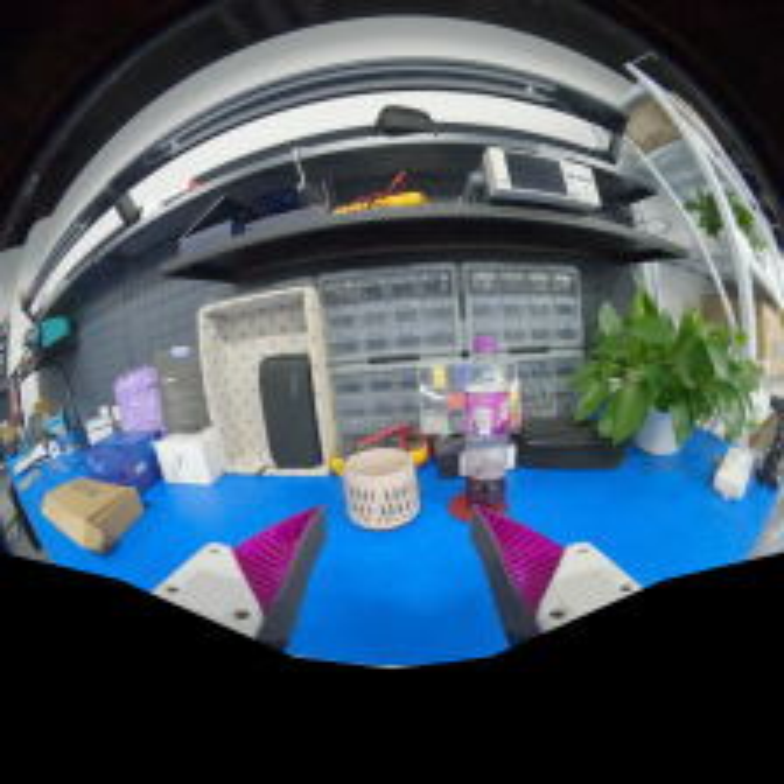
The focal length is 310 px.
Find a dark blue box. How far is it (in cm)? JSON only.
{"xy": [138, 460], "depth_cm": 45.9}
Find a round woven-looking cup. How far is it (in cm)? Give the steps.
Position in the image: (383, 491)
Endpoints: (348, 494), (414, 483)
Span in pixels = sqrt((414 - 348)^2 + (494 - 483)^2) = 67 px
Actual span ≈ 8.4 cm
Distance from the camera = focal length * actual span / span in pixels = 310 * 8.4 / 67 = 38.9 cm
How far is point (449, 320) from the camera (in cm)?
58.2
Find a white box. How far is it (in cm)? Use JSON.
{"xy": [183, 460], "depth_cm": 50.7}
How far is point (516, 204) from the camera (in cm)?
42.4
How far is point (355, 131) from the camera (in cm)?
58.8
